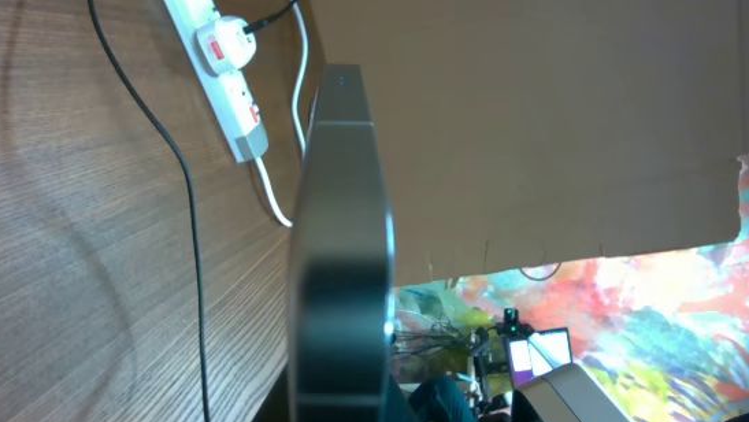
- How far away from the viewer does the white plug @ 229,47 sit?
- 43.5 centimetres.
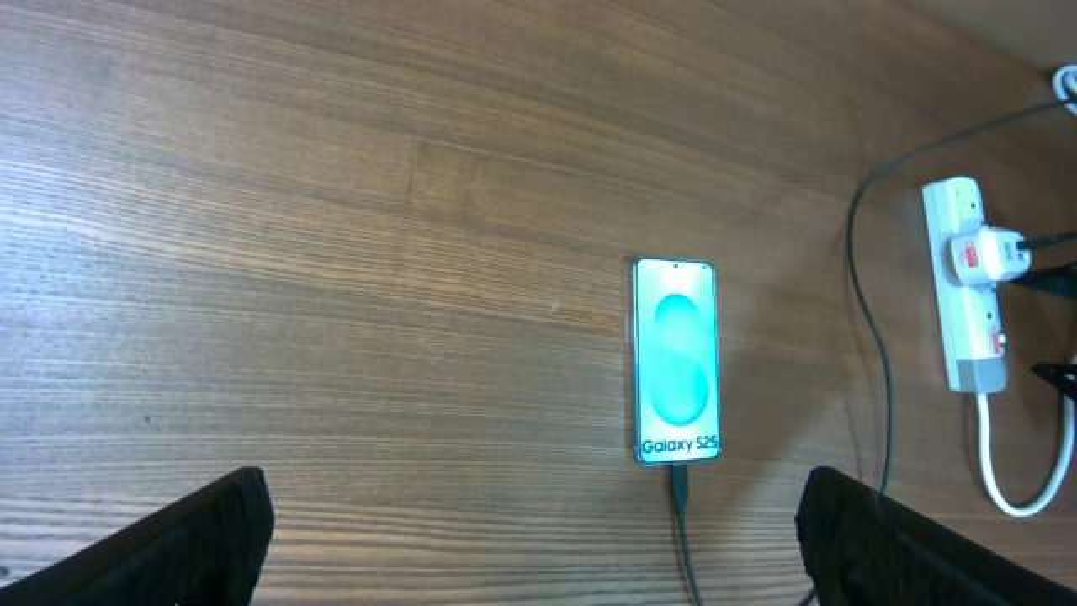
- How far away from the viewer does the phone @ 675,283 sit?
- 39.8 centimetres.
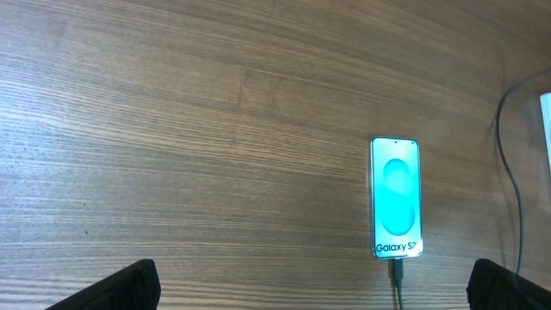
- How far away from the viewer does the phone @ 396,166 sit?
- 39.9 centimetres.
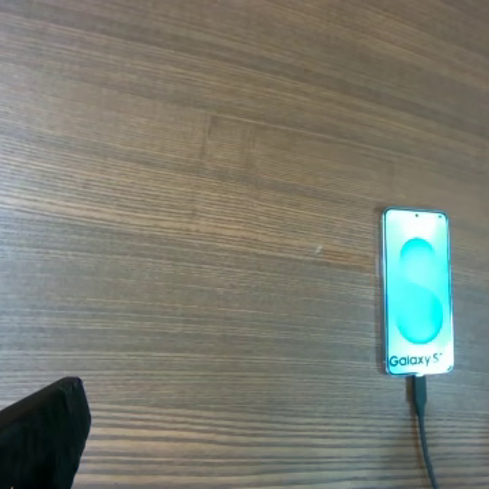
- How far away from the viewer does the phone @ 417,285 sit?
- 39.2 centimetres.
